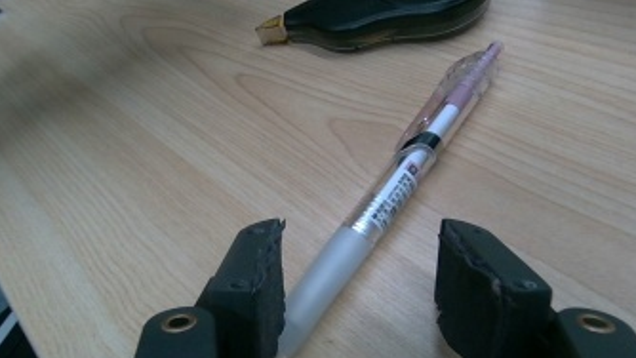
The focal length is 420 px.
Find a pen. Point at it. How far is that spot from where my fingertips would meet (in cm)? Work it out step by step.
Where the fingertips would meet: pixel (359, 250), depth ≈ 11.2 cm
Pen: pixel (444, 113), depth ≈ 13.8 cm
Forward = object depth − fingertip depth = 13.8 − 11.2 = 2.6 cm
Right of the fingertips ≈ 3.1 cm
Down from the fingertips ≈ -4.4 cm
Distance = √(forward² + right² + down²) = √(2.6² + 3.1² + (-4.4)²) = 6.0 cm
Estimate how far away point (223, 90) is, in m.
0.186
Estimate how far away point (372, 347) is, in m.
0.108
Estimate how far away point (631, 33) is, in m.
0.151
